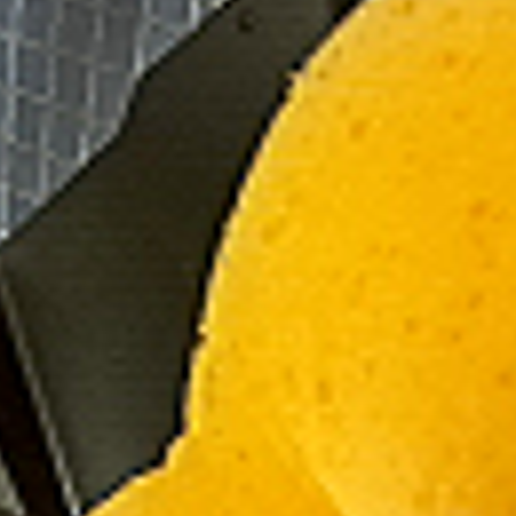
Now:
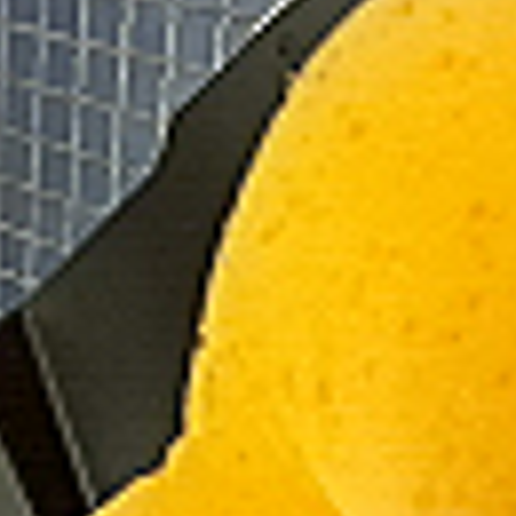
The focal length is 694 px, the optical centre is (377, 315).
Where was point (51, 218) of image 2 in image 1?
[27, 169]
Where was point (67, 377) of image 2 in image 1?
[36, 333]
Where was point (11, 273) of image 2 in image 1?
out of view
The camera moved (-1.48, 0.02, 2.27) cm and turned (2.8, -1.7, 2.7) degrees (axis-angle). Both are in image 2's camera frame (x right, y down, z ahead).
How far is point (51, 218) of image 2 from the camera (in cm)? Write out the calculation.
Match in image 1: (27, 169)
Lens distortion: small
Corrected for the turn = (27, 169) rotated by (-2.8, 1.7, -2.7) degrees = (50, 222)
Disparity in y = 222 − 218 = 4 px, too small to triangulate
Depth ≈ 72.2 cm
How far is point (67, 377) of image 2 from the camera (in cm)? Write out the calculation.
Match in image 1: (36, 333)
Lens distortion: small
Corrected for the turn = (36, 333) rotated by (-2.8, 1.7, -2.7) degrees = (62, 382)
Disparity in x = 62 − 67 = -5 px, too small to triangulate
Depth ≈ 41.9 cm
